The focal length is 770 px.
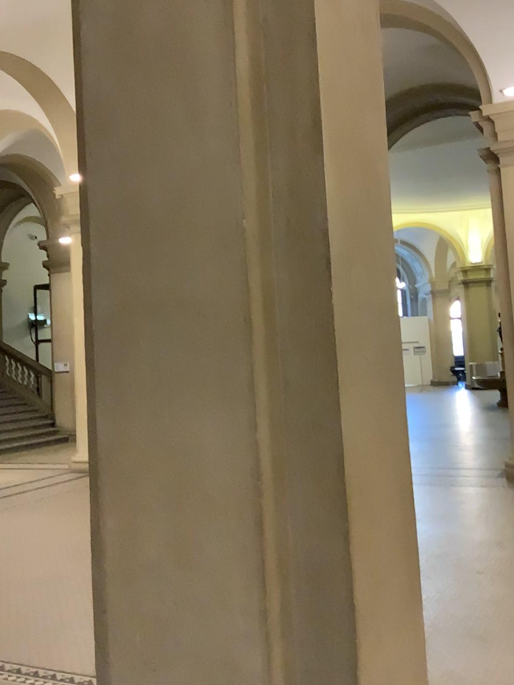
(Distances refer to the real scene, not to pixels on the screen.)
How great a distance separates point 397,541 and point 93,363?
1.12 m

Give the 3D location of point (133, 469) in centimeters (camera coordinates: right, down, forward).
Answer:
(-36, 37, 227)

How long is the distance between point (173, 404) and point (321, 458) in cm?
45

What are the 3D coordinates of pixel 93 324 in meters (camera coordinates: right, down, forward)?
(-0.50, -0.06, 2.35)

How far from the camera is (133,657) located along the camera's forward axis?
2.26 metres

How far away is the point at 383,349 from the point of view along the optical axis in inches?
101

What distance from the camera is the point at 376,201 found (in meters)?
2.56

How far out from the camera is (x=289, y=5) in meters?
2.25

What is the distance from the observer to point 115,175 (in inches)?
90.6

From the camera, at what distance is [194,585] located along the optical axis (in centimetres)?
217

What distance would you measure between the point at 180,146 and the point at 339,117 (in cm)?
49

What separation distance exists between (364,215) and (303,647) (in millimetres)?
1305

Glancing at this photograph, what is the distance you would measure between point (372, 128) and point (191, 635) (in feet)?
5.39

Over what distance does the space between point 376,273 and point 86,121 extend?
105cm

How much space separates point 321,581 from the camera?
220cm

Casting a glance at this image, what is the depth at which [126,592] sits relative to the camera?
2287mm

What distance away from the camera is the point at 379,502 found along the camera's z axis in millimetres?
2434

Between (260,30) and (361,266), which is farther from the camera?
(361,266)

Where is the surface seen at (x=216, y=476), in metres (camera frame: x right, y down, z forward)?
(-0.11, 0.36, 2.14)
